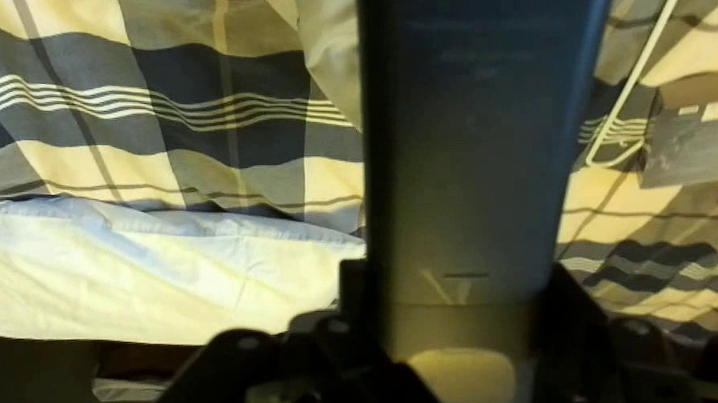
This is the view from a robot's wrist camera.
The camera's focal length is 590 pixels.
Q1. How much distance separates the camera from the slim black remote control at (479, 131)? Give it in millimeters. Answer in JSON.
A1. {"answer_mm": 122}

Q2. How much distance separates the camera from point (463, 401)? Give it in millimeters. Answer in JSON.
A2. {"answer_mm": 153}

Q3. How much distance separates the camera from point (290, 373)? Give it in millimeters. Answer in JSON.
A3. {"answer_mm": 115}

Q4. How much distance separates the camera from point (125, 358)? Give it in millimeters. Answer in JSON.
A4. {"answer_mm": 1297}

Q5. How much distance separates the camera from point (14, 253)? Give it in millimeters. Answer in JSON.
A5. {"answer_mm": 693}

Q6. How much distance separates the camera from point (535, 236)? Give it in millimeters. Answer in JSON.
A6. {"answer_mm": 136}

